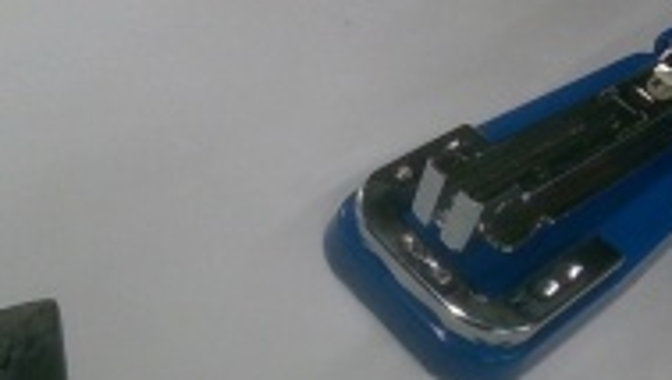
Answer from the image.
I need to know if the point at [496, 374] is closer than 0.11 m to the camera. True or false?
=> false
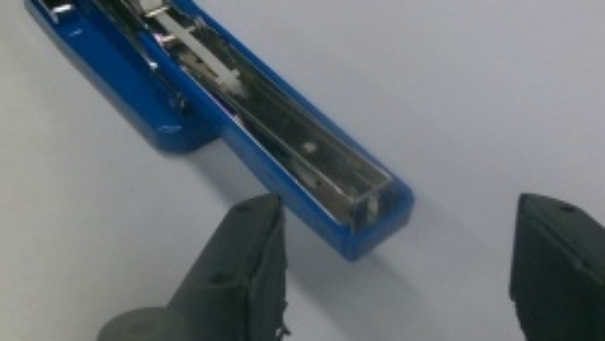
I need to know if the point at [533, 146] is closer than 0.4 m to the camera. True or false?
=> true
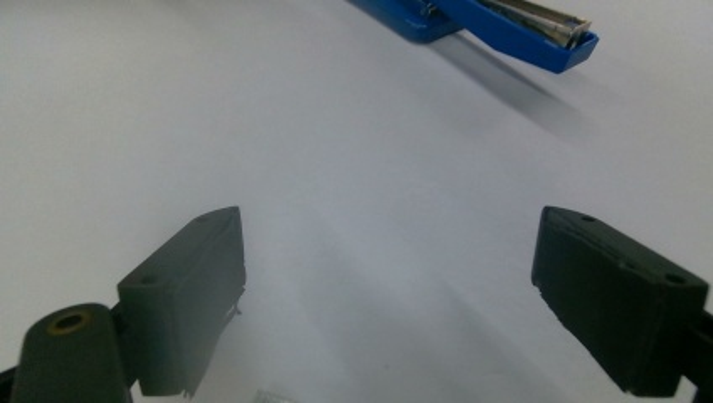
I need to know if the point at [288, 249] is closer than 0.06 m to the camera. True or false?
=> false
